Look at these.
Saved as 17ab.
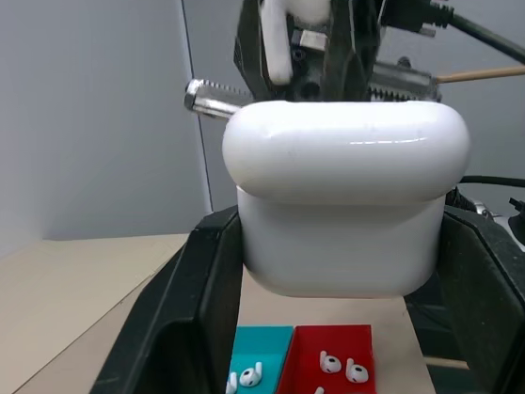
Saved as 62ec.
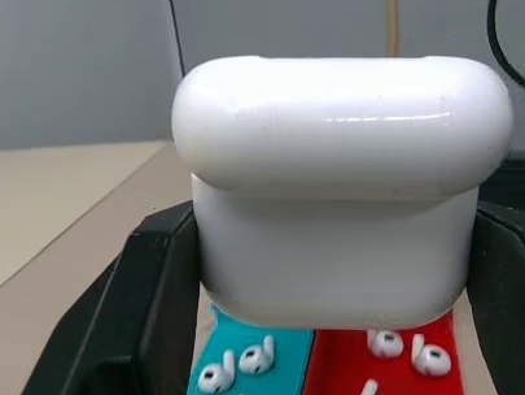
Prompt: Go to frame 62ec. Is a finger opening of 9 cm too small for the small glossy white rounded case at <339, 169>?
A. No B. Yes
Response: A. No

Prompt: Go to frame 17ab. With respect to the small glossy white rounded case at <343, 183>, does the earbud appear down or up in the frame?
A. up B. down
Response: B. down

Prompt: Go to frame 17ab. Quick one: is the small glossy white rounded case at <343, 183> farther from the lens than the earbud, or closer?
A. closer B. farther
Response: A. closer

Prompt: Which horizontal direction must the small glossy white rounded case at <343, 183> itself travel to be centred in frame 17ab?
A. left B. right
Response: A. left

